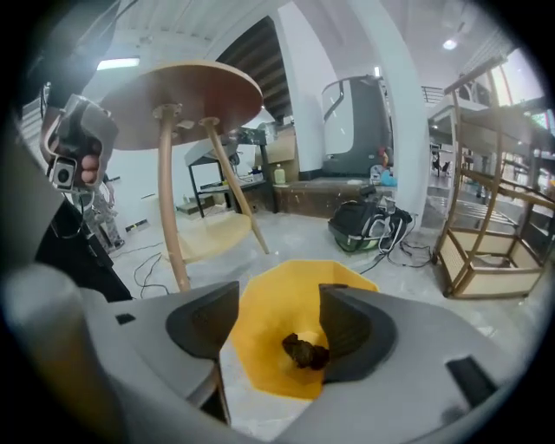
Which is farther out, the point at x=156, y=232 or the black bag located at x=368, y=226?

The point at x=156, y=232, it's more distant.

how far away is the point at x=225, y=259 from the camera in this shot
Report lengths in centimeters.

The camera is 74.8 centimeters from the point at x=225, y=259.

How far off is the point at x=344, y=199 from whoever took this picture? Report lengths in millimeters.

Close to 935 millimeters.

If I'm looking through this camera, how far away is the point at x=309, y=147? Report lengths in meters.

I'd say 1.306 meters.

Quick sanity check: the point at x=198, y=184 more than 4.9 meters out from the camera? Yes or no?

No.

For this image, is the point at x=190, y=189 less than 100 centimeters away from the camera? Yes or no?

No.

